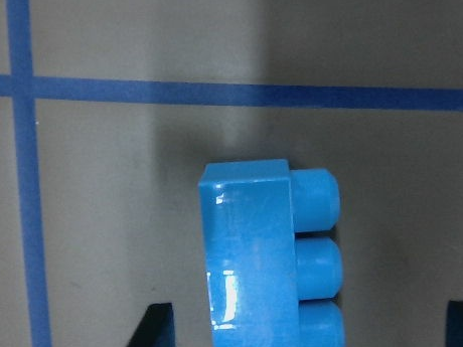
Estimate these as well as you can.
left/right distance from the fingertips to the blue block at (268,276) left 1.6 cm
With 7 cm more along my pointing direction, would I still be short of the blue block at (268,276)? no
